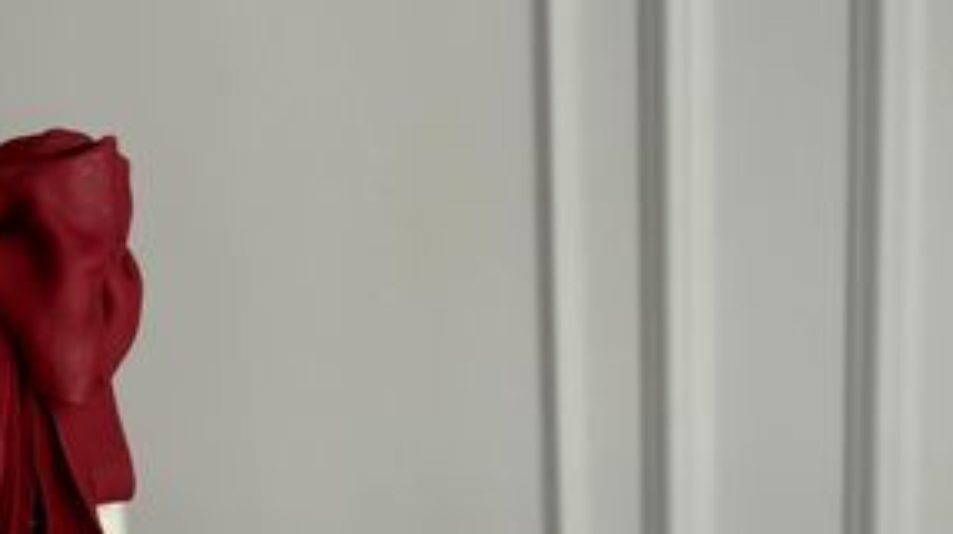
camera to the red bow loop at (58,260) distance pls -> Roughly 60.3 in.
